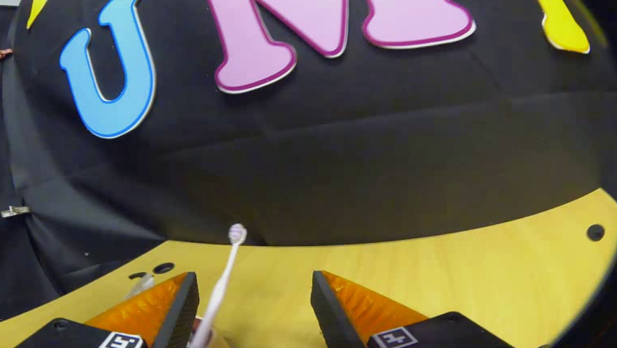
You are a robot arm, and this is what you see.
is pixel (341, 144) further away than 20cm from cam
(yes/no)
Yes

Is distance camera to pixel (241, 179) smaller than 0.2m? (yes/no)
No

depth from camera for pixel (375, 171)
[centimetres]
~35.8cm

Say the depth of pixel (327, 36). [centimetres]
~28.2cm

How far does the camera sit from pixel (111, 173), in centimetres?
~45.4cm

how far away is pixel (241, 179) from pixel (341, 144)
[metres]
~0.174m

